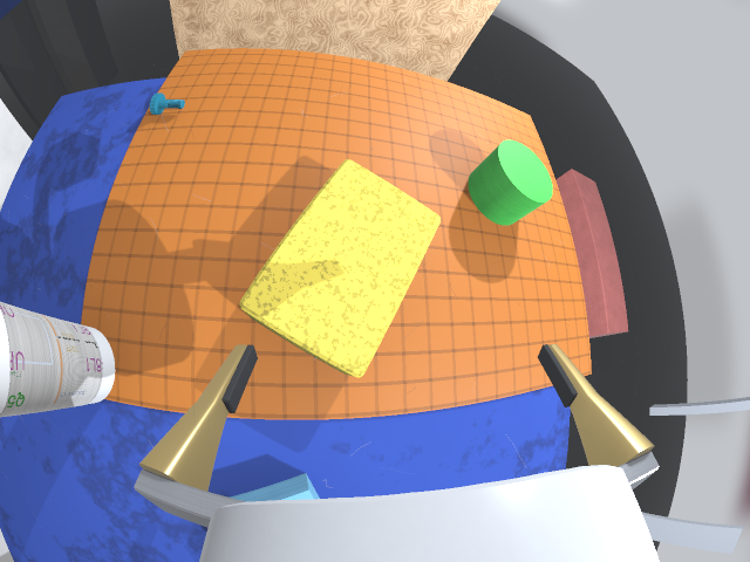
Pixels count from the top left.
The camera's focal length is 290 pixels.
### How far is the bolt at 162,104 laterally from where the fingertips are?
That's 7.3 inches left.

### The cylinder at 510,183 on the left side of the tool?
no

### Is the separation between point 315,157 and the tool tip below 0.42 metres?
yes

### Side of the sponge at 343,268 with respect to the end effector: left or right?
The answer is left.

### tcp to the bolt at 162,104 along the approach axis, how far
I'd say 5.8 inches.

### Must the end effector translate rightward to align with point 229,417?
no

